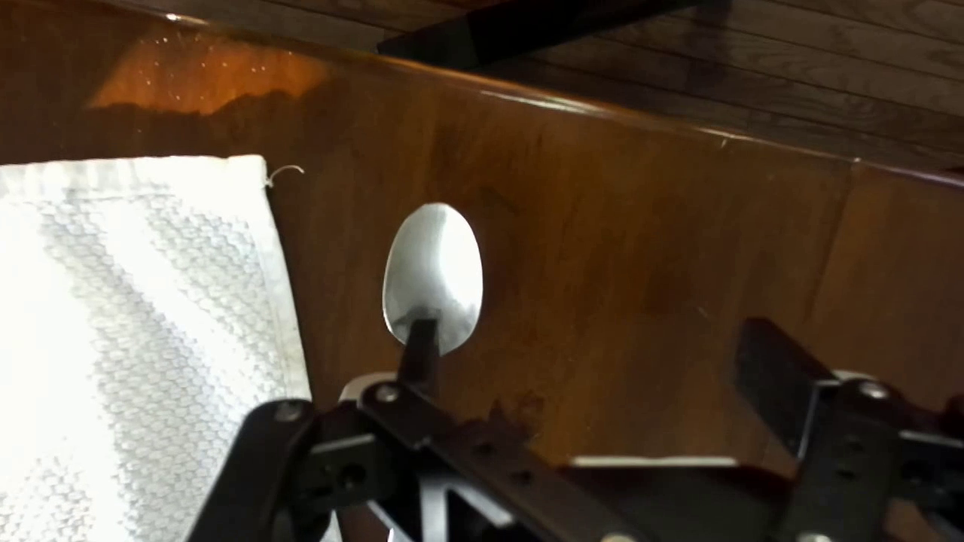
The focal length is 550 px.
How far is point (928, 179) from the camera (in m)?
0.192
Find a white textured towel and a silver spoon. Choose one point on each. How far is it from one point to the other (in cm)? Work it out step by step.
White textured towel: pixel (143, 315), depth: about 19.1 cm
Silver spoon: pixel (434, 263), depth: about 18.6 cm
Offset in the image plane: about 10.3 cm
Depth offset = 19.1 - 18.6 = 0.5 cm
Distance = sqrt(offset in the image plane^2 + depth offset^2) = sqrt(10.3^2 + 0.5^2) = 10.3 cm
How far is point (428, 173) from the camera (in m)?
0.190
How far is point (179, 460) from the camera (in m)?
0.202
